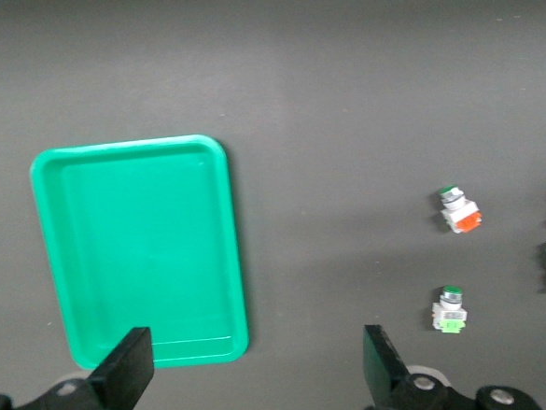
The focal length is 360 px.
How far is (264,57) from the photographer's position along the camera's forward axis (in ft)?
1.596

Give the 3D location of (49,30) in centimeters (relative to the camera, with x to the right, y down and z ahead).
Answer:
(-29.6, -23.1, 48.8)

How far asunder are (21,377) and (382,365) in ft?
2.211

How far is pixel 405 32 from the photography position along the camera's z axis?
47.6 centimetres

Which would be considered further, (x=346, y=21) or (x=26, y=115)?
(x=26, y=115)

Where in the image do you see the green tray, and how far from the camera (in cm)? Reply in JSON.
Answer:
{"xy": [138, 246], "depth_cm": 53.4}

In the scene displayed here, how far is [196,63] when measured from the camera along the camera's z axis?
490mm

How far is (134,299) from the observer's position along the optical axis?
54.8cm

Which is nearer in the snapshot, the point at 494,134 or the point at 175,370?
the point at 494,134

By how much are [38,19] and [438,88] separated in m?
0.540

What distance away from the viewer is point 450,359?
55.5 centimetres

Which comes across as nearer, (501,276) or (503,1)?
(503,1)

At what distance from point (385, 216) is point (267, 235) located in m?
0.174

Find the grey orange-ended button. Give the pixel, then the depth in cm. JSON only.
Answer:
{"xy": [461, 212], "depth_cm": 48.6}

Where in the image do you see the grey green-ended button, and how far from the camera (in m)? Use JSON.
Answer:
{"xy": [450, 310], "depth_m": 0.511}

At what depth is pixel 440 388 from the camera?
101 millimetres

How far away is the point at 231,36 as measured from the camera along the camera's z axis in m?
0.483

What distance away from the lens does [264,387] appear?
1.872 ft

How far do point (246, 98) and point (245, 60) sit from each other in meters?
0.049

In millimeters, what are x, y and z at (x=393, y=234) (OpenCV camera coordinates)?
(176, 44, 523)
